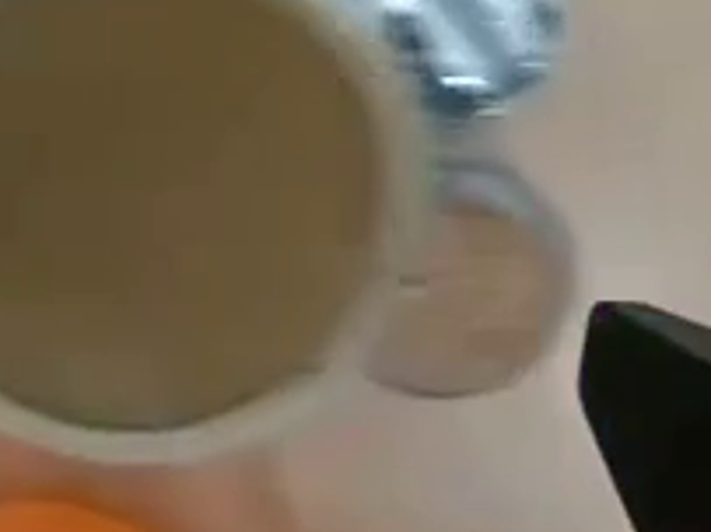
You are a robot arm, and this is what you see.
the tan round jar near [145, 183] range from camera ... 0.11 meters.
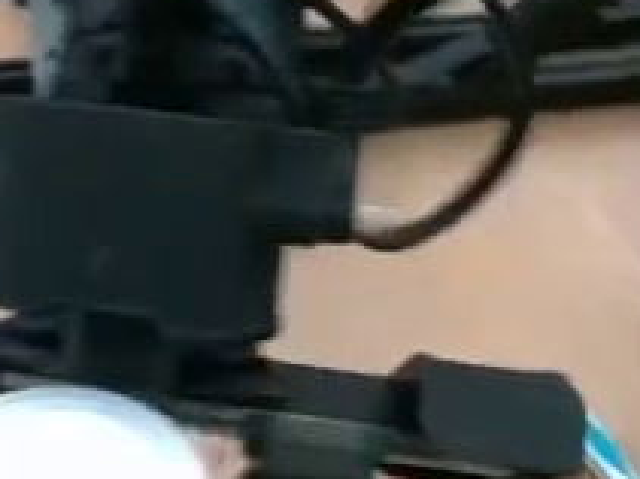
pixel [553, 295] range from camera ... 0.44 meters.
